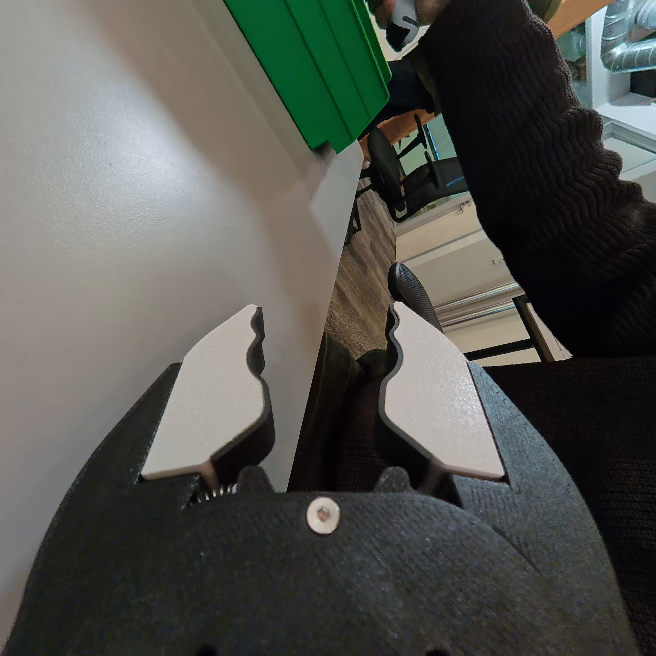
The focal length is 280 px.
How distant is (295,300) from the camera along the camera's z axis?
218 mm

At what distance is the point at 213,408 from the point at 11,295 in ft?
0.257

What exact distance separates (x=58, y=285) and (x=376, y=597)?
5.16 inches

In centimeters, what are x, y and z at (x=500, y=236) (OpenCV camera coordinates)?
(22.6, -11.9, 36.0)

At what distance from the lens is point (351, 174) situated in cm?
45.0

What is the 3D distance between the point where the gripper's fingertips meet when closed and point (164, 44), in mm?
205

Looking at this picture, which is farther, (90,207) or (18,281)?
(90,207)

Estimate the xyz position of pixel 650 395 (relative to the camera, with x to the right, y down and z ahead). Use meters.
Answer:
(0.257, 0.054, 0.219)

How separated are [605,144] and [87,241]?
438.4cm

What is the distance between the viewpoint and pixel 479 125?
30.3cm

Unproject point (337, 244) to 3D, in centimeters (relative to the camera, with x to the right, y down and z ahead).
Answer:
(1.1, -9.8, 32.4)

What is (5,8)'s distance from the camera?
0.109 metres

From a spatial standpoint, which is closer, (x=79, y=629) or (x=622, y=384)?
(x=79, y=629)

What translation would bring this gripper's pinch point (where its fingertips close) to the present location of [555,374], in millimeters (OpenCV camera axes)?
(224, 55, 126)

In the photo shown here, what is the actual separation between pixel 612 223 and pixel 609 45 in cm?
422.2

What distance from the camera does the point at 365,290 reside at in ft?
7.835

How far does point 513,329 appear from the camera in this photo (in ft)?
8.362

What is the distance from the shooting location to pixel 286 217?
243 millimetres

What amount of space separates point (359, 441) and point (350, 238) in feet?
6.913

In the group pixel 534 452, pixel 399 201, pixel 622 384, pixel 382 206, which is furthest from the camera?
pixel 382 206

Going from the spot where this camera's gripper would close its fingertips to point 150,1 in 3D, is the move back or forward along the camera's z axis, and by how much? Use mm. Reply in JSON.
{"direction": "forward", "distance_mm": 34}

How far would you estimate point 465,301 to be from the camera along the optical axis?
298.4 cm

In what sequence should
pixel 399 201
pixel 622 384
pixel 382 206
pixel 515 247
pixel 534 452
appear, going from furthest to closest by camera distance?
pixel 382 206, pixel 399 201, pixel 515 247, pixel 622 384, pixel 534 452

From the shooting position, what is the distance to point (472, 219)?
10.603 ft

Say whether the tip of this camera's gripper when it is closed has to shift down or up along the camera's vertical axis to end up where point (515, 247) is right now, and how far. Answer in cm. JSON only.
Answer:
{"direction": "up", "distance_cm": 9.1}

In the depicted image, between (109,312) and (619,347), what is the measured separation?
41.1 cm

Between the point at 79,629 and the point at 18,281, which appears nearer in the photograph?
the point at 79,629
